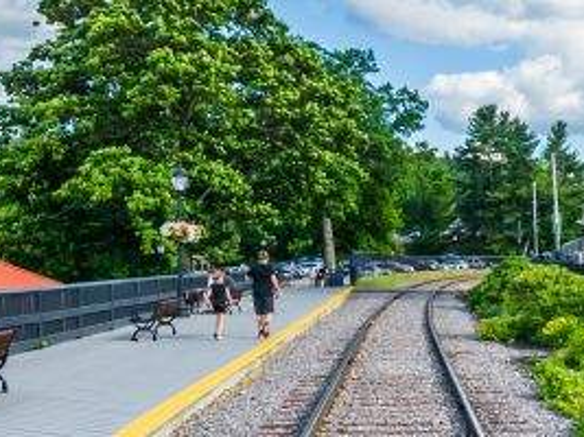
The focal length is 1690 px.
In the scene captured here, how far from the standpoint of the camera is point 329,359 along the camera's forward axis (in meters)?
21.6

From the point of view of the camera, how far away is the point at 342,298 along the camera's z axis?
47.3 metres

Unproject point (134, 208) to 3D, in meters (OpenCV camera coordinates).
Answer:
(-3.42, -0.22, 38.48)

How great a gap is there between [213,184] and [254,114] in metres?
3.49

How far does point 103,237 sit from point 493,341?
59.6ft

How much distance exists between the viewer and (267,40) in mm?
47176

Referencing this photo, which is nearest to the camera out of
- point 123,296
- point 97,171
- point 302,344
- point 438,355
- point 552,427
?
point 552,427

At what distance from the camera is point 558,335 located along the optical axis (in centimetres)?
2221

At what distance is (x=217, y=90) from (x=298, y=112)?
447cm

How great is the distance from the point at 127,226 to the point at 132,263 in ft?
4.28

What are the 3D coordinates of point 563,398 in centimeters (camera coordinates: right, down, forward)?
(240, 161, 1487)

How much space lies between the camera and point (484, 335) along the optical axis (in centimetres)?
2590

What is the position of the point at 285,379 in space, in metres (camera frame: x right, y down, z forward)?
(-0.05, 1.74, 18.53)

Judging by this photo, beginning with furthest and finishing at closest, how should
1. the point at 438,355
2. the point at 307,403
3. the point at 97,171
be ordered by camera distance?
the point at 97,171, the point at 438,355, the point at 307,403

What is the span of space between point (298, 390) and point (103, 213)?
24220mm

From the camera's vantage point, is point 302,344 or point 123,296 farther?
point 123,296

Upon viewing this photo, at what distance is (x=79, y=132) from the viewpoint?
40.8 m

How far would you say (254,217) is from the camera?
42.6m

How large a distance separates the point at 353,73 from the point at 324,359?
47.1 m

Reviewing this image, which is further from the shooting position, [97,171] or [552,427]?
[97,171]

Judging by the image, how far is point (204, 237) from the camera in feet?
134

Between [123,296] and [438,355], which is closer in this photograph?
[438,355]

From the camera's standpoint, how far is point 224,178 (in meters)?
40.6
